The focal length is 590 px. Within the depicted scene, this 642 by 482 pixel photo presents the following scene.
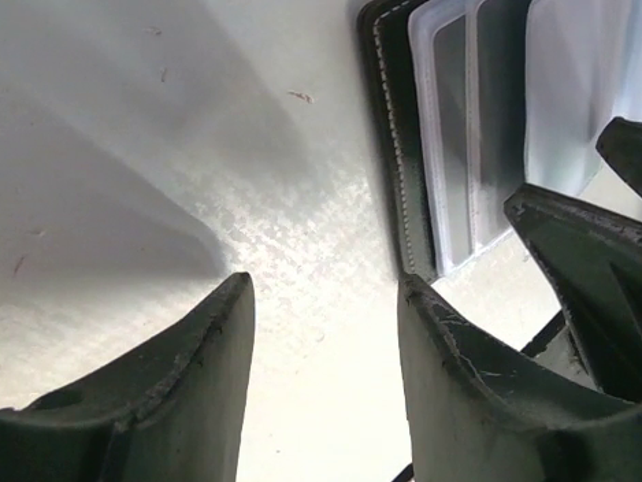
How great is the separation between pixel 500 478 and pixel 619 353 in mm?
119

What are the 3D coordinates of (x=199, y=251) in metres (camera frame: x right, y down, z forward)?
(-0.030, 0.002, 0.145)

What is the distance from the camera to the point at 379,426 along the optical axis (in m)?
0.253

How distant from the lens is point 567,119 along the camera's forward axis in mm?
183

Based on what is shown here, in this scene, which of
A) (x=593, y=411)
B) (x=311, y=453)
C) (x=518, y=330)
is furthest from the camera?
(x=518, y=330)

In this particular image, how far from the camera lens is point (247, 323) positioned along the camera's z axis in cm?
13.3

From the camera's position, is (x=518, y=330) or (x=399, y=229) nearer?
(x=399, y=229)

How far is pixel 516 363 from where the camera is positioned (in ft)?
0.290

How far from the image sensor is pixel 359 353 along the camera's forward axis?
0.212 m

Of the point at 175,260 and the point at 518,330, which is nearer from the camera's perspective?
the point at 175,260

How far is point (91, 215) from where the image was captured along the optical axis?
0.123 meters

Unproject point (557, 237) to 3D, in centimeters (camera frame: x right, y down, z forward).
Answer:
(6.4, -0.1, 15.8)

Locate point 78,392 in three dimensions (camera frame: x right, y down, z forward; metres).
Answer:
(-0.031, 0.020, 0.077)

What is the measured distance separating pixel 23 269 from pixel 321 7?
0.084m

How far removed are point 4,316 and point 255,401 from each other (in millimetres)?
89

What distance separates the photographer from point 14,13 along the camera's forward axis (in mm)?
95

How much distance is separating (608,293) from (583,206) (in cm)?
2.4

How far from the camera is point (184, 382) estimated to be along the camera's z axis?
0.082 metres

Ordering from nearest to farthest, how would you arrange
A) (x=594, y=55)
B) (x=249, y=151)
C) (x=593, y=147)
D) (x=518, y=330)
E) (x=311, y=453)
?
(x=249, y=151), (x=594, y=55), (x=593, y=147), (x=311, y=453), (x=518, y=330)

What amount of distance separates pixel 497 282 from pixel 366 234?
89 mm

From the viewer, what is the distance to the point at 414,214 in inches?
6.85

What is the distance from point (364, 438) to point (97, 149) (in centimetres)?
18.1

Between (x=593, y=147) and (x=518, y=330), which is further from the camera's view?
(x=518, y=330)
